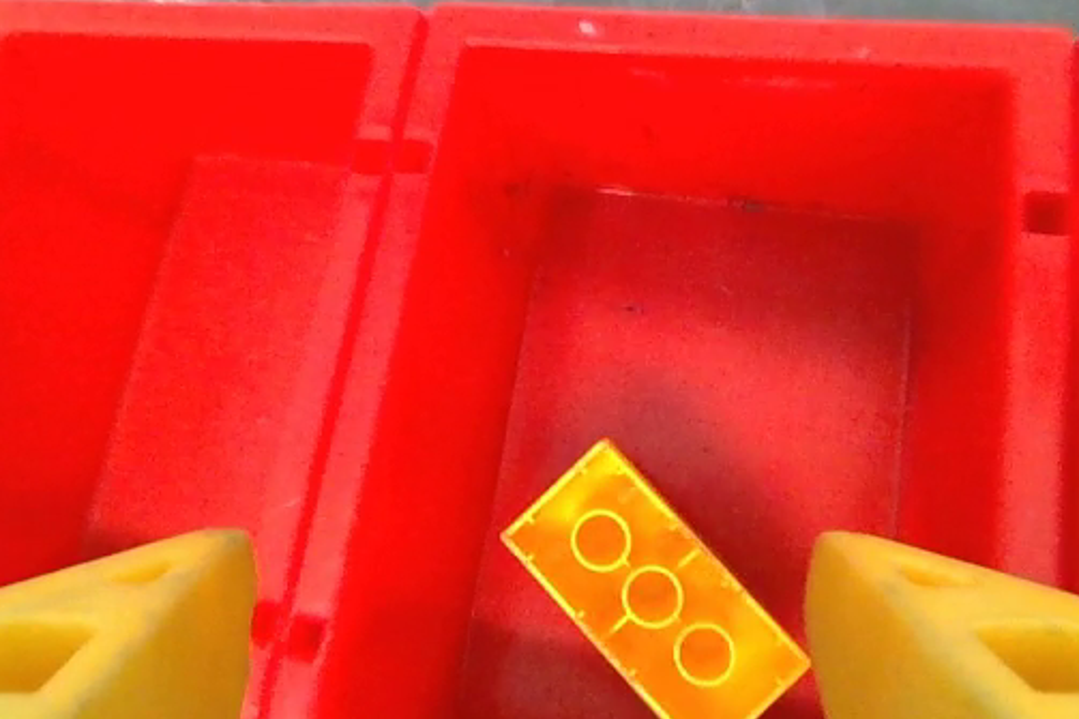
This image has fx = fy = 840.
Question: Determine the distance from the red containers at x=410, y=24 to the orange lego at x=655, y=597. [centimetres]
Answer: Approximately 13 centimetres.

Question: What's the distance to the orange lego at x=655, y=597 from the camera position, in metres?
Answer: Depth: 0.18 metres.

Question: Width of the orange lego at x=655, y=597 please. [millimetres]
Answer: 32 millimetres, roughly.

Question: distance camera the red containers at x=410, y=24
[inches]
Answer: About 7 inches.

